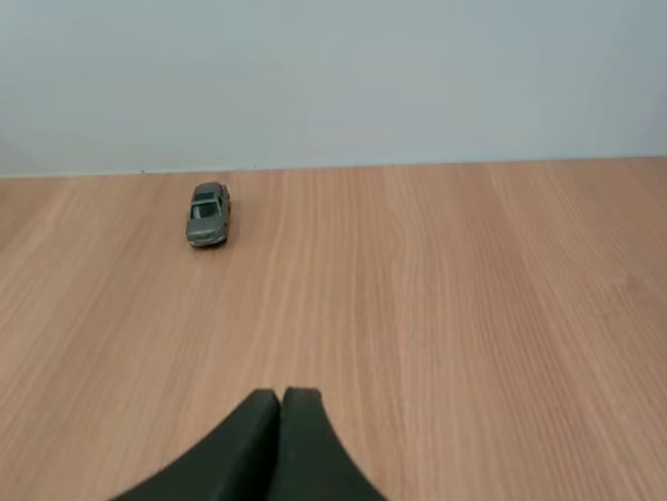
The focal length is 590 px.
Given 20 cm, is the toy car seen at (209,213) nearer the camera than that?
no
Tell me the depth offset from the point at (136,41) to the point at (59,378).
-13.1 cm
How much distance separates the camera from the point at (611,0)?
40.5 cm
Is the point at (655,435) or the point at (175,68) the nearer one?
the point at (655,435)
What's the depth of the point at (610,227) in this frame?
39.1 cm
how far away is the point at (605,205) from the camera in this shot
41.3 cm
